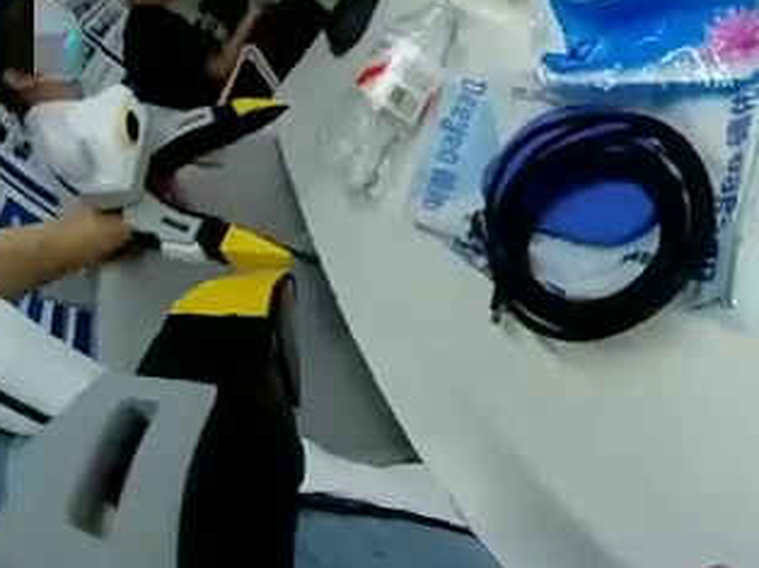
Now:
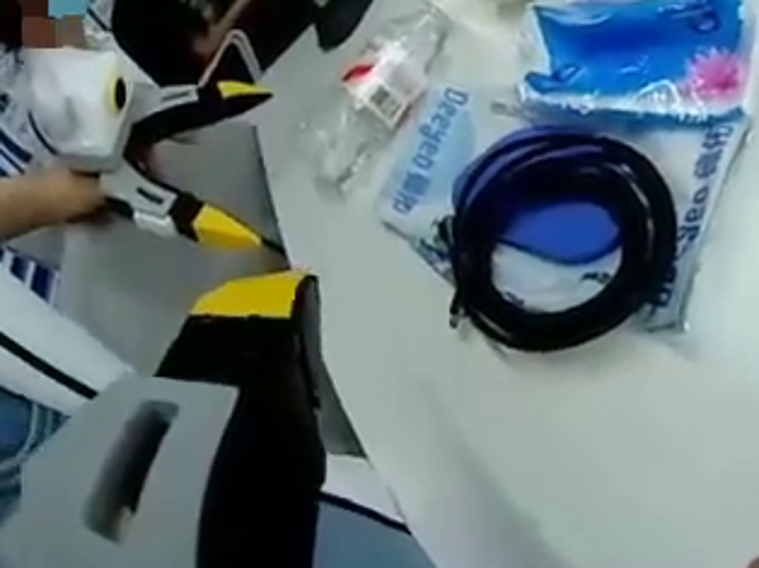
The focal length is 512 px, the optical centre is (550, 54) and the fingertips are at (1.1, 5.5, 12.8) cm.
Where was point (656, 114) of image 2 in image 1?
[680, 83]
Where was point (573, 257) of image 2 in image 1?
[611, 239]
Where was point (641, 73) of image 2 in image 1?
[660, 42]
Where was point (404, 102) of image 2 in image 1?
[422, 98]
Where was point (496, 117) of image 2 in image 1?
[518, 103]
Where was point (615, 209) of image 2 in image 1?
[648, 185]
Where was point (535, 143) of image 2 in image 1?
[560, 126]
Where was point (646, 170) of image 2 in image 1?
[676, 142]
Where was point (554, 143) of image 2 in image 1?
[579, 124]
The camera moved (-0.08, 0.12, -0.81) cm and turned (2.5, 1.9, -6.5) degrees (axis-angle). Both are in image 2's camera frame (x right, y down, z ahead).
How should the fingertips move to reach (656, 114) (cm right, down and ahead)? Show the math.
Same point in image 1: (680, 83)
Lens distortion: small
Without the rotation = (680, 83) rotated by (-2.5, -1.9, 6.5) degrees = (657, 119)
Disparity in y = 119 - 114 = 5 px, too small to triangulate
Depth ≈ 24.9 cm
Right of the camera = (x - centre x) * depth / focal length = (656 - 550) * 24.9 / 512 = 5.2 cm
Down from the camera = (y - centre y) * depth / focal length = (114 - 54) * 24.9 / 512 = 2.9 cm
From the fingertips = (right, down, depth) - fingertips = (5.2, 2.9, 24.9) - (1.1, 5.5, 12.8) = (4.1, -2.6, 12.1) cm
Between the fingers? no
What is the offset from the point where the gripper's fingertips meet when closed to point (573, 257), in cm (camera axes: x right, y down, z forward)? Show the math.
Same point in image 1: (611, 239)
Lens distortion: too large to triangulate
Depth ≈ 22.5 cm
Right of the camera ≈ 1.0 cm
Down from the camera ≈ 9.5 cm
From the fingertips = (right, down, depth) - fingertips = (1.0, 9.5, 22.5) - (1.1, 5.5, 12.8) = (-0.1, 4.0, 9.7) cm
Between the fingers? no
